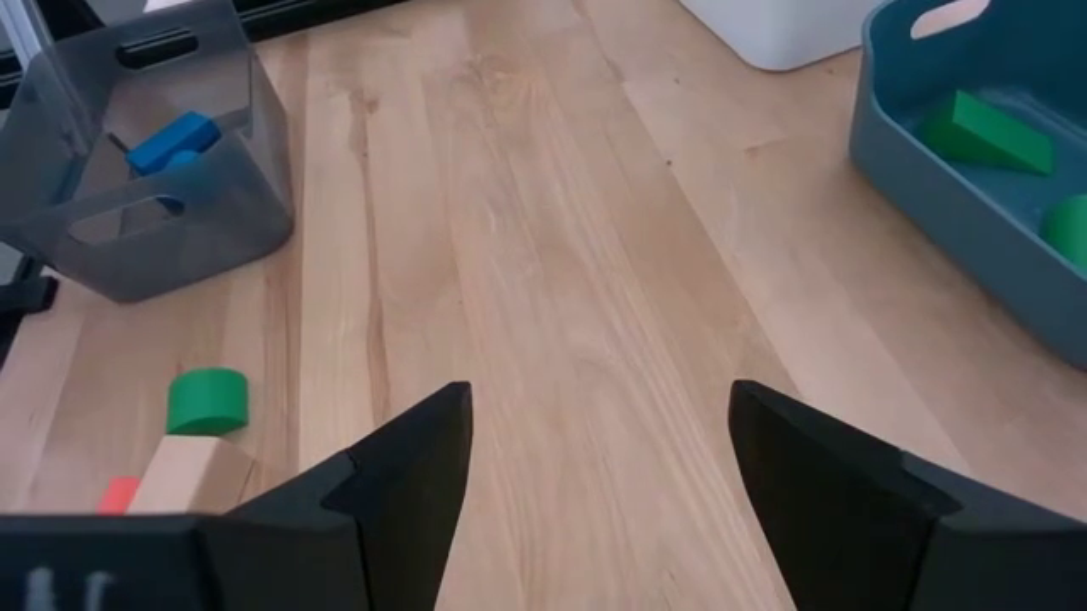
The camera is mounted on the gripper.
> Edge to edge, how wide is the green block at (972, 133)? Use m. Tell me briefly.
Around 0.030 m across.
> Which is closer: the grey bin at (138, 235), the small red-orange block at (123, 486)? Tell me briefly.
That's the small red-orange block.
